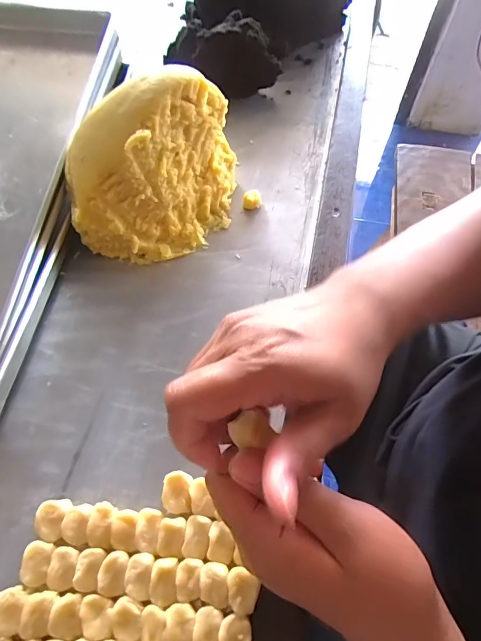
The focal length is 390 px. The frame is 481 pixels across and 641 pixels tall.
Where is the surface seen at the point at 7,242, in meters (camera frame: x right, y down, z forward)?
(-0.235, -0.079, 0.392)

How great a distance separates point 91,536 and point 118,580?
0.033m

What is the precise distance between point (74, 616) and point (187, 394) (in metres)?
0.185

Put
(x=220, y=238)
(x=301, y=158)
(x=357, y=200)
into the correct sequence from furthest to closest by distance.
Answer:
1. (x=357, y=200)
2. (x=301, y=158)
3. (x=220, y=238)

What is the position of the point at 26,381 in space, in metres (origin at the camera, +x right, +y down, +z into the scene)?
(-0.185, 0.052, 0.337)

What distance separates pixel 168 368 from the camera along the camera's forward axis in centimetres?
34.5

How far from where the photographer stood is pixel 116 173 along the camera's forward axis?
1.114 feet

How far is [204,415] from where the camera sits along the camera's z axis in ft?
0.575

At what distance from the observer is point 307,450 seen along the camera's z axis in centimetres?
17.7

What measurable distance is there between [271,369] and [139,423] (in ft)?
0.594

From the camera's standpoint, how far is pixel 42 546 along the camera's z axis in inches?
10.27

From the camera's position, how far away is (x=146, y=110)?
32.3 centimetres

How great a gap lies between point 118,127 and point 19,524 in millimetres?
320

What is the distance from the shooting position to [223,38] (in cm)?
50.4

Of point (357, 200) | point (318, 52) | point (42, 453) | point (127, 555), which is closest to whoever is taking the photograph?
point (127, 555)

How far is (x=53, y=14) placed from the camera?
1.570ft

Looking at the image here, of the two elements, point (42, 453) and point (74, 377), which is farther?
point (74, 377)

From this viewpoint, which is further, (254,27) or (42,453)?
(254,27)

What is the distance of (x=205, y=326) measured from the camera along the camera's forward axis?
0.368m

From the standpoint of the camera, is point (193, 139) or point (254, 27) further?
point (254, 27)

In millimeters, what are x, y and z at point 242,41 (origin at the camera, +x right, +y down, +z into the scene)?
(3, -362, 504)

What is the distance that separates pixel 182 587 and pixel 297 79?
61.8cm

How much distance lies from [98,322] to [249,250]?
168 millimetres
